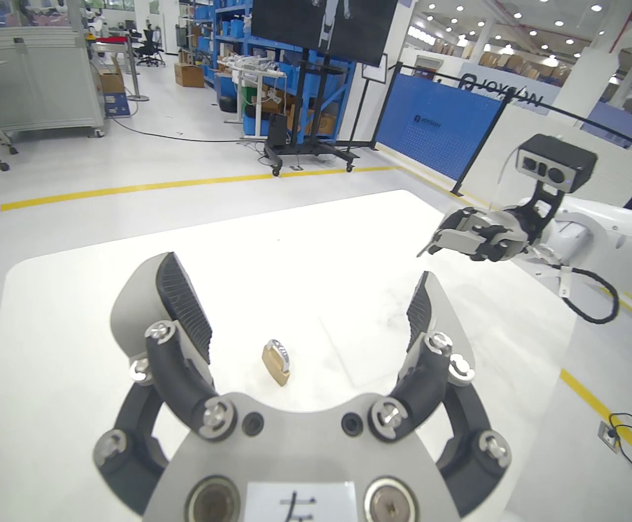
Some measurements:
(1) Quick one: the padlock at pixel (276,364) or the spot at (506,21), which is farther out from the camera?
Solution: the spot at (506,21)
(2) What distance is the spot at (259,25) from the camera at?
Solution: about 155.6 cm
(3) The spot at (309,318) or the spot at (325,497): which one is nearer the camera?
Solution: the spot at (325,497)
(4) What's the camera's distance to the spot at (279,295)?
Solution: about 37.8 cm
